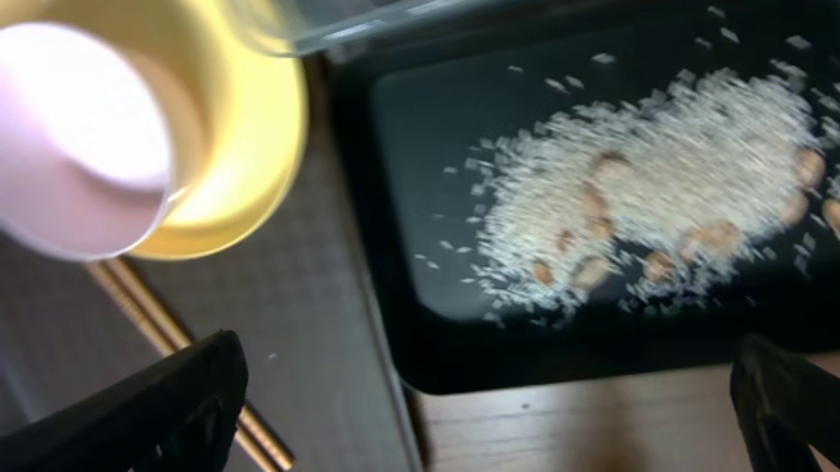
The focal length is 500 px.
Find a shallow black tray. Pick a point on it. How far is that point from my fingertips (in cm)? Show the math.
Where the fingertips would meet: at (481, 377), depth: about 9.5 cm
Shallow black tray: at (431, 96), depth: about 27.3 cm
Ahead = object depth - fingertip depth = 27.3 - 9.5 = 17.8 cm
Right of the fingertips: about -2.8 cm
Down from the fingertips: about -9.0 cm
Straight-line distance = sqrt(ahead^2 + right^2 + down^2) = sqrt(17.8^2 + (-2.8)^2 + (-9.0)^2) = 20.1 cm
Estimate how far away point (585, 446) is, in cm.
32.3
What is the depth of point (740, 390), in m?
0.091
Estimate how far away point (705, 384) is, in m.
0.303
